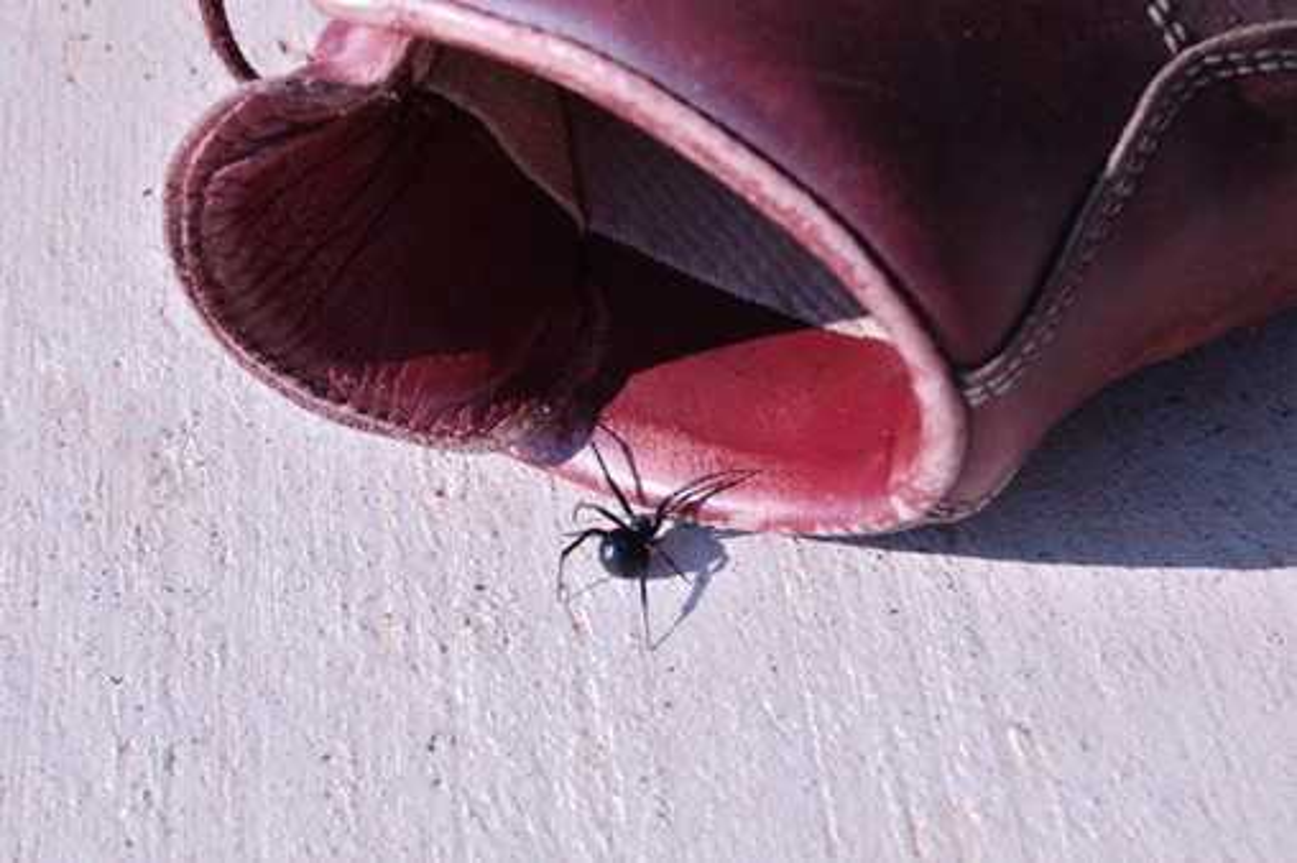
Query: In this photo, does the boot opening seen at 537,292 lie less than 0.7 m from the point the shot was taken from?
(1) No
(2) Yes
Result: 2
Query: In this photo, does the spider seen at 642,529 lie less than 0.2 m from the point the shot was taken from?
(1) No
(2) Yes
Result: 1
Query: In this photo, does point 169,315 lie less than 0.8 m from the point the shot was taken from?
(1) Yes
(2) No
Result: 1
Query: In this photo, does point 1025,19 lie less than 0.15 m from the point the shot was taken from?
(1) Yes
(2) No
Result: 2
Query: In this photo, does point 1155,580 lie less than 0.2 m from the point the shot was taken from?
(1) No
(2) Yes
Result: 1
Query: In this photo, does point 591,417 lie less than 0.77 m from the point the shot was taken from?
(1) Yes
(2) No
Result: 1
